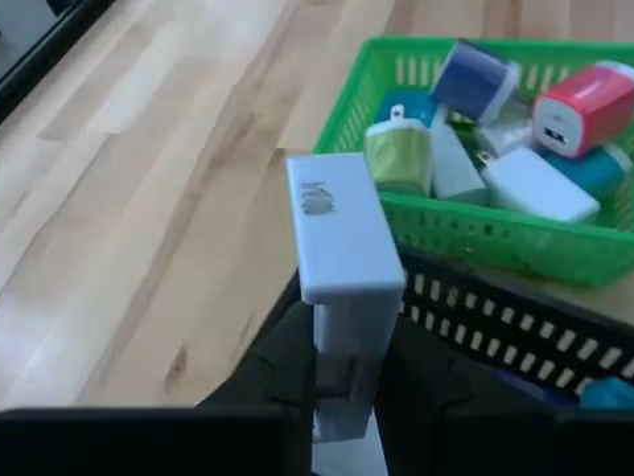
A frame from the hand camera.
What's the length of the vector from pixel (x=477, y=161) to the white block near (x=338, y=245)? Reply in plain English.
distance from pixel (x=477, y=161) to the white block near (x=338, y=245) is roughly 17.9 cm

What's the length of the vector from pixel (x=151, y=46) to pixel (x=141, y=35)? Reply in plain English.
distance from pixel (x=151, y=46) to pixel (x=141, y=35) is roughly 3.0 cm

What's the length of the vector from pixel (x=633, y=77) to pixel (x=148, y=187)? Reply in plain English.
distance from pixel (x=633, y=77) to pixel (x=148, y=187) is roughly 27.8 cm

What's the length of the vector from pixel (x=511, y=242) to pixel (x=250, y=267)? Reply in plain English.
distance from pixel (x=511, y=242) to pixel (x=250, y=267) is roughly 13.5 cm

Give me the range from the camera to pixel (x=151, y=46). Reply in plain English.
Seen from the camera, pixel (x=151, y=46) lies at a depth of 39.9 cm.

